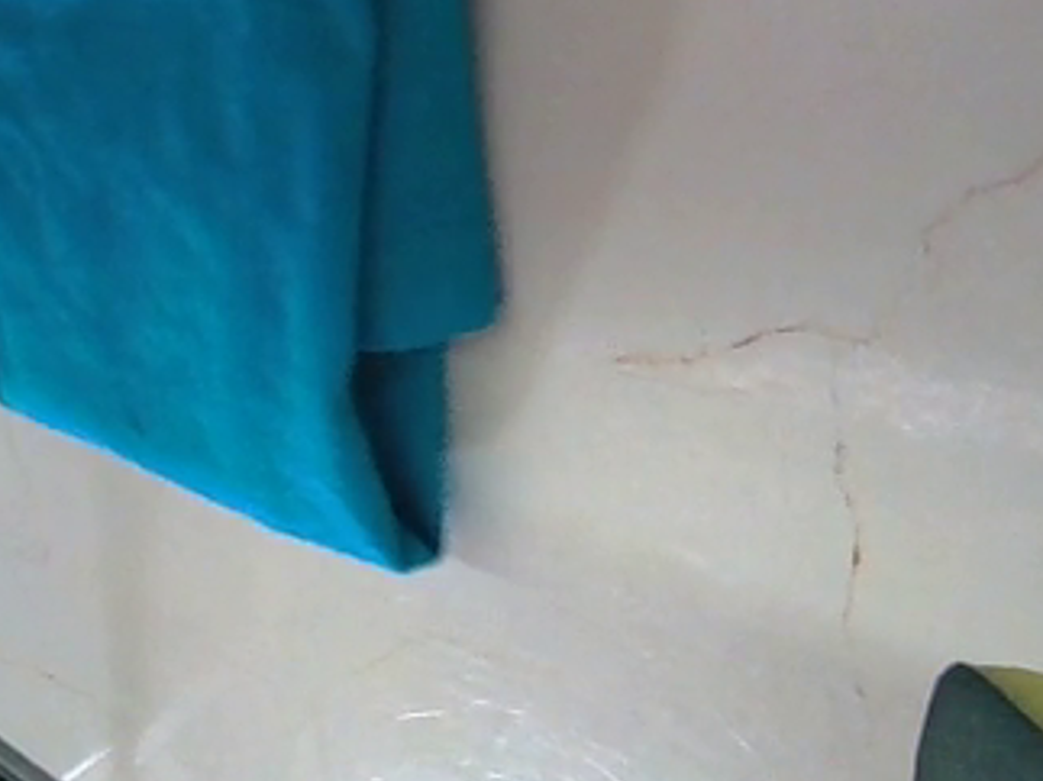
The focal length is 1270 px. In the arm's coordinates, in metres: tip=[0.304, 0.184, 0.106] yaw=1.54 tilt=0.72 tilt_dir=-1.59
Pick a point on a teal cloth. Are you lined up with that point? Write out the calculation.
Teal cloth: at (134, 162)
Where the gripper would land, going straight down: (923, 289)
Gap right in the picture ~ -0.121 m
Gap up in the picture ~ -0.008 m, after correcting for the viewing angle (in raw pixels, the point is above the landing spot)
Picture right, in the arm's axes = (cos(yaw), sin(yaw)) = (cos(1.54), sin(1.54)) = (0.031, 1.000)
Picture up, in the arm's axes = (-sin(yaw), cos(yaw)) = (-1.000, 0.031)
Move = gap right * picture right + gap up * picture up = -0.121 * (0.031, 1.000) + (-0.008) * (-1.000, 0.031) = (0.004, -0.121) m
New position = tip + move = (0.304, 0.184) + (0.004, -0.121) = (0.308, 0.063) m
Distance to move = sqrt(0.004**2 + (-0.121)**2) = 0.121 m
Lined up (within 0.02 m)? 0.121 >= 0.02, so no
